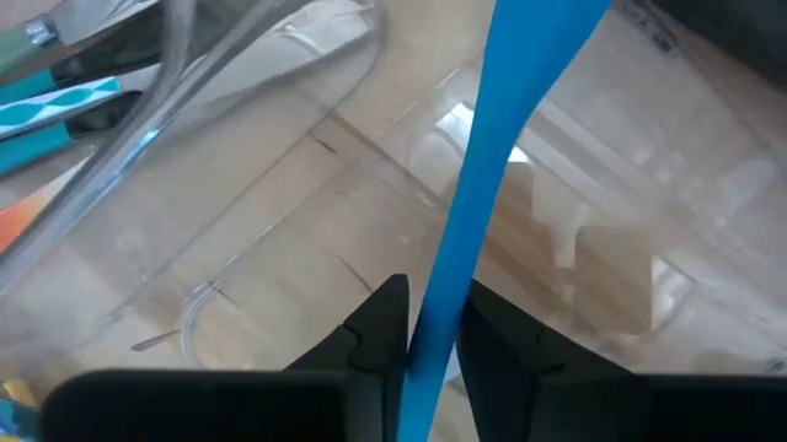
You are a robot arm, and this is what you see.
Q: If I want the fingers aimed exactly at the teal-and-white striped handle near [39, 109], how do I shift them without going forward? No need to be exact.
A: 166 millimeters left, 41 millimeters up
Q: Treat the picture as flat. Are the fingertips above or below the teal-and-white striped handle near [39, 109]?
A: below
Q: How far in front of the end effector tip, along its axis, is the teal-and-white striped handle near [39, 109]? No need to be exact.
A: 85 millimeters
